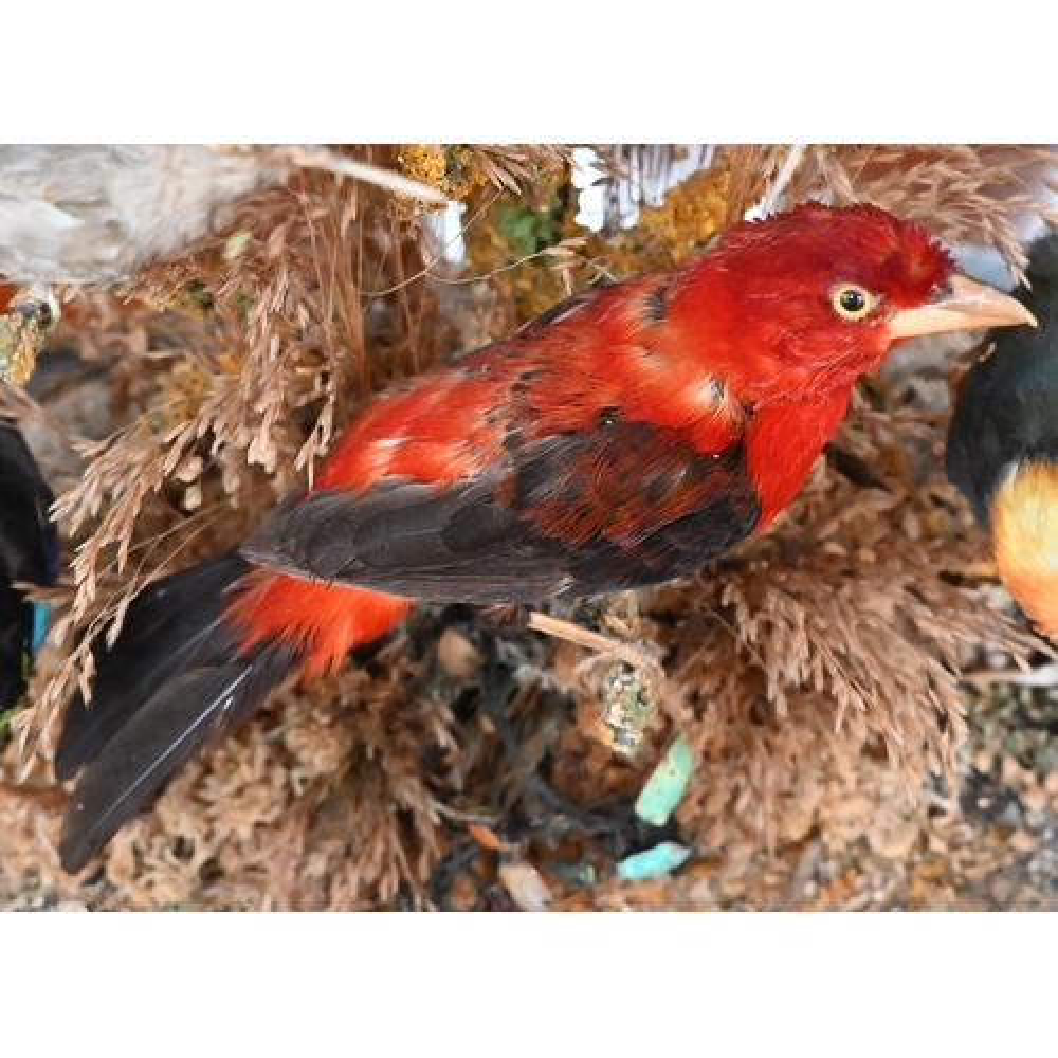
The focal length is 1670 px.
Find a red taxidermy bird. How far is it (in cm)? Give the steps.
Position in the image: (530, 483)
Opposite edges: (56, 762), (936, 246)
Span in the image = sqrt((936 - 56)**2 + (762 - 246)**2) = 1020 px
Real span ~ 17.6 cm
Depth = focal length * real span / span in the image = 1670 * 17.6 / 1020 = 28.8 cm
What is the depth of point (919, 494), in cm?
34.2
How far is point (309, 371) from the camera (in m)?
0.307
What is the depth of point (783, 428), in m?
0.291
